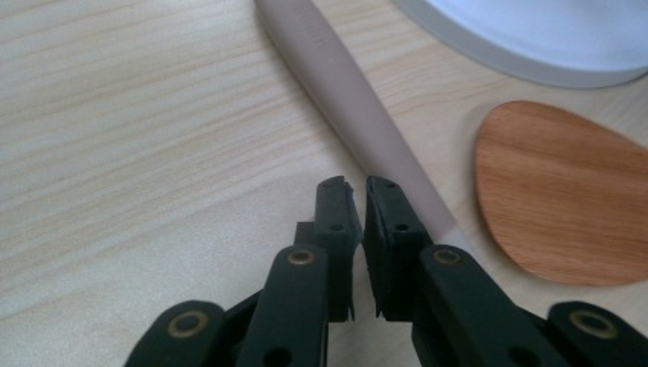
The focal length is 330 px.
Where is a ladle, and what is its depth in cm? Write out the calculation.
Position in the image: (359, 113)
Edge pixels: (345, 147), (389, 116)
Size in pixels = √((389 - 345)² + (147 - 116)²) = 54 px
True size ≈ 2.0 cm
Distance = focal length × true size / size in pixels = 330 × 2.0 / 54 = 12.2 cm
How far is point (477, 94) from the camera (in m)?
0.15
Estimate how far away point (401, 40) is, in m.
0.15
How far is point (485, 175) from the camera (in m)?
0.13
